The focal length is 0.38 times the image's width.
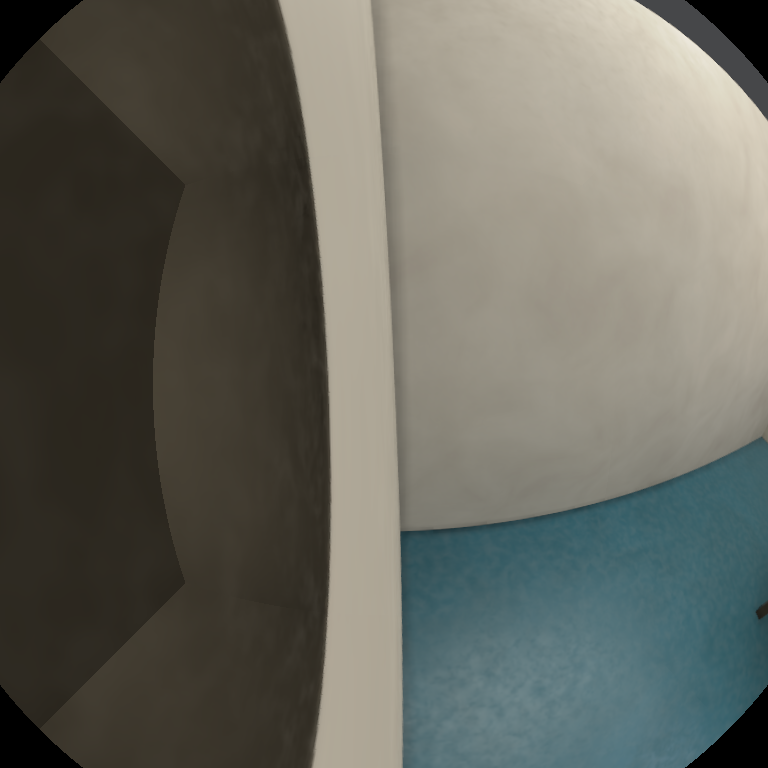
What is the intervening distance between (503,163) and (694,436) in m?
1.64

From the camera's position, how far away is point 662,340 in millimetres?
682

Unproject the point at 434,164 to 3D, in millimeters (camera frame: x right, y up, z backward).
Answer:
(110, 477, -509)

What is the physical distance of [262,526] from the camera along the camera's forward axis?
9.03 inches

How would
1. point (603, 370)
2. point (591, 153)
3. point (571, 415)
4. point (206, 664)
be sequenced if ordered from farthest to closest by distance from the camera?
point (571, 415), point (603, 370), point (591, 153), point (206, 664)

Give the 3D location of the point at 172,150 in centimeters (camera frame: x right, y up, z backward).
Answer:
(-12.6, 13.9, -10.3)

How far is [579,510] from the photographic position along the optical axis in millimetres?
1103

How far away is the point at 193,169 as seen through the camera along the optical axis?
0.13 metres

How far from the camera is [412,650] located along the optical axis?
0.70 metres

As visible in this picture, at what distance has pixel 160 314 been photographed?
12.4 cm

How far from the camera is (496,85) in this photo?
0.39 meters

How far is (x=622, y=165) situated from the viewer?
439mm

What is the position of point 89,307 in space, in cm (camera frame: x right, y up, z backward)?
(-12.3, 3.2, -7.6)

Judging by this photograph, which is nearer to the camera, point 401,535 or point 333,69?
point 333,69

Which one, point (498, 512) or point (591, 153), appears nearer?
point (591, 153)

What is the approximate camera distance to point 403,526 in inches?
44.37

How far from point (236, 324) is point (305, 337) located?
0.19 metres

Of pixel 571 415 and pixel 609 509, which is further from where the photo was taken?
pixel 609 509

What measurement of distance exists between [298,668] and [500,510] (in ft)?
3.46

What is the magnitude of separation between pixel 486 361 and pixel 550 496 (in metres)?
0.75

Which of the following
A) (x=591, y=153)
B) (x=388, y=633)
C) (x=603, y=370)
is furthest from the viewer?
(x=603, y=370)

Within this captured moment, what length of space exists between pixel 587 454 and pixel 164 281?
1.26 metres

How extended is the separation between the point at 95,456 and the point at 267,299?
0.739 feet
